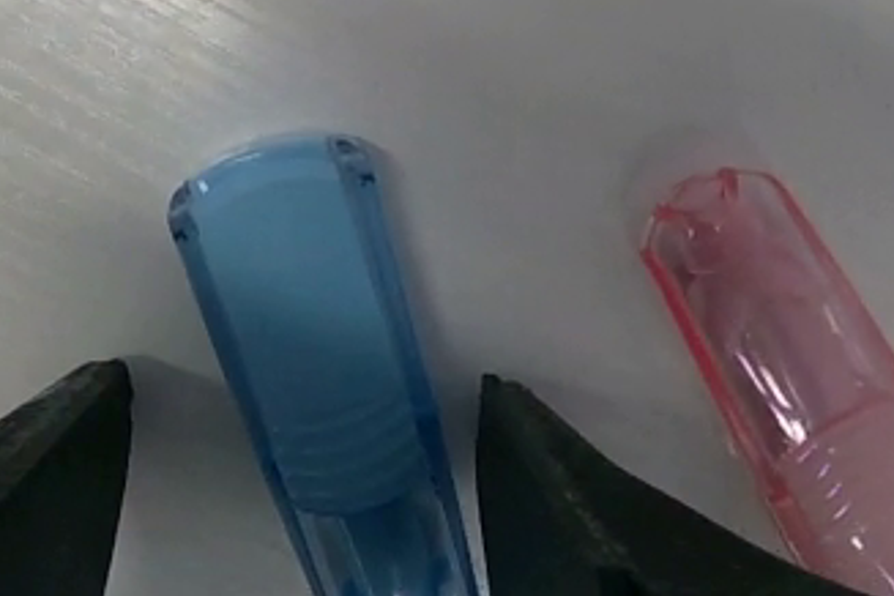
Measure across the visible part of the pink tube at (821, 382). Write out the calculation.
Actual span ≈ 2.4 cm
Endpoints: (733, 436), (887, 343)
Span in pixels = √((887 - 733)² + (436 - 343)²) = 180 px
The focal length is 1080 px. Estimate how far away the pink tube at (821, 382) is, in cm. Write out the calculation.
Depth = focal length · actual span / span in pixels = 1080 · 2.4 / 180 = 14.4 cm
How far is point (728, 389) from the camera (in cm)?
14.3
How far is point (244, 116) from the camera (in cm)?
14.2
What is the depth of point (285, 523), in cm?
14.7
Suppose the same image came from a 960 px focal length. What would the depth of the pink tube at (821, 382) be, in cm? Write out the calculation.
Depth = focal length · actual span / span in pixels = 960 · 2.4 / 180 = 12.8 cm
